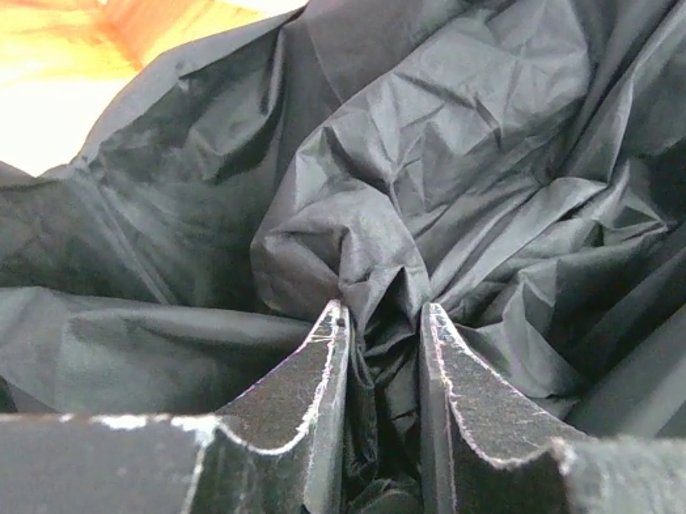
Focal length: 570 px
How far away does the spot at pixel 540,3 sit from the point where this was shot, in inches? 6.9 inches.
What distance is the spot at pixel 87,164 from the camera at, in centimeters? 18.4 centimeters.
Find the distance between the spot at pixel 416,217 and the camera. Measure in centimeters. 17.6 centimeters.
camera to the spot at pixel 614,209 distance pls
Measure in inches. 7.1 inches.
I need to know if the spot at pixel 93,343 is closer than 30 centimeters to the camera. Yes.
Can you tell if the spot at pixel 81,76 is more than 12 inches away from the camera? Yes.
